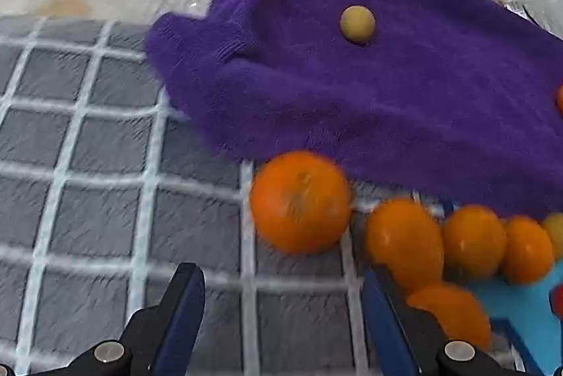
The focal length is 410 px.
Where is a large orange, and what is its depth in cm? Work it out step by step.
Position in the image: (299, 195)
Opposite edges: (300, 150), (300, 253)
Apparent span = 253 - 150 = 103 px
Real span: about 3.9 cm
Depth = focal length * real span / apparent span = 410 * 3.9 / 103 = 15.5 cm
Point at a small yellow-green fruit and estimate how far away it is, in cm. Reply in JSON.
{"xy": [358, 20], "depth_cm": 24.4}
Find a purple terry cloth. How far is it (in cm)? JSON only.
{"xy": [446, 106], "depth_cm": 23.9}
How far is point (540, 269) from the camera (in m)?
0.163
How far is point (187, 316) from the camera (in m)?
0.096
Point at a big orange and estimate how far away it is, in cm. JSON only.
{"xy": [475, 237], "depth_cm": 15.9}
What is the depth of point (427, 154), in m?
0.178
